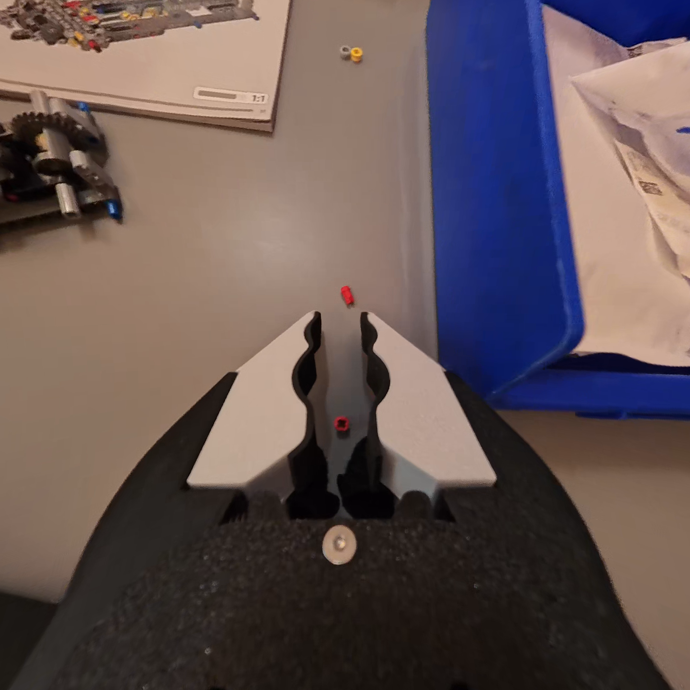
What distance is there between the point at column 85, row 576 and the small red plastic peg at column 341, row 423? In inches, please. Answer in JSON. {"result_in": 4.4}
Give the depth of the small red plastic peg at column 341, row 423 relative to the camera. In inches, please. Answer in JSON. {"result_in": 6.0}
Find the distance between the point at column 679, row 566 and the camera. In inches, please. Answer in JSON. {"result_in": 5.9}
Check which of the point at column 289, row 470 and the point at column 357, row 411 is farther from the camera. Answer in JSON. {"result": "point at column 357, row 411"}
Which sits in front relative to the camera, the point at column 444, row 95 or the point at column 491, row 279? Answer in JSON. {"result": "point at column 491, row 279"}
